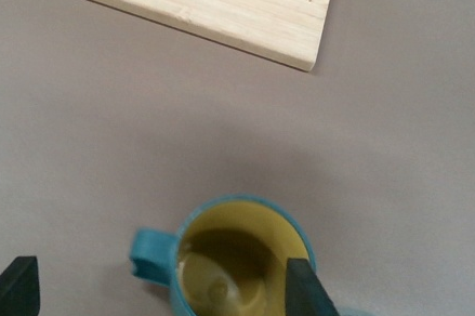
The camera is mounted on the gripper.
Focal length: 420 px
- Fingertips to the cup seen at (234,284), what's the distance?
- 16.1 centimeters
